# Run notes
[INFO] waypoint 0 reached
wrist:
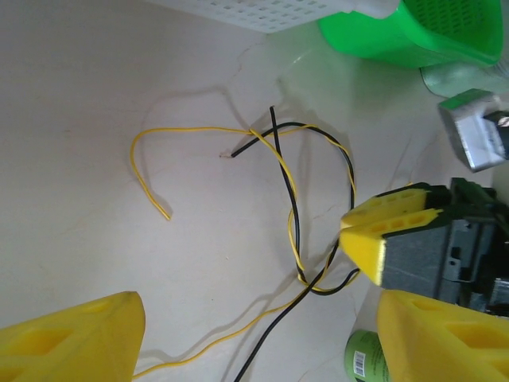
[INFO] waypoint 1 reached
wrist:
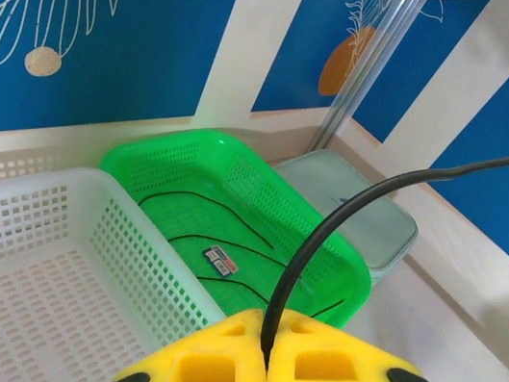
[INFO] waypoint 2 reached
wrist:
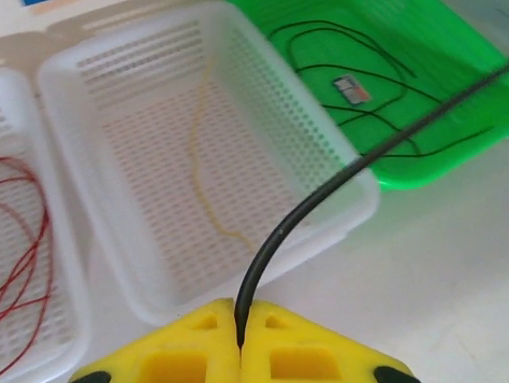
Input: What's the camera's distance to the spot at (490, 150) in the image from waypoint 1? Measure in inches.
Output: 26.9
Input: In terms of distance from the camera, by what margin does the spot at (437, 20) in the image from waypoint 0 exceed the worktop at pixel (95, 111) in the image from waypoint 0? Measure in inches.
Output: 8.7
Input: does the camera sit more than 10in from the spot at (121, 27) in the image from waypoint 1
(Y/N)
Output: Y
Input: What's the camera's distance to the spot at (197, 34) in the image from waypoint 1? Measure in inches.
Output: 19.7
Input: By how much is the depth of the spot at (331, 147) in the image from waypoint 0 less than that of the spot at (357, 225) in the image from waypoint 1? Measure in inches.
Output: 12.3
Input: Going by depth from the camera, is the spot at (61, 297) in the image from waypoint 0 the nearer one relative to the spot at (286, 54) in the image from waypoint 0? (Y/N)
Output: Y
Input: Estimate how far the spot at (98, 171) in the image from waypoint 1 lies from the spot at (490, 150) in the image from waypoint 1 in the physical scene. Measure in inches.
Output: 26.2
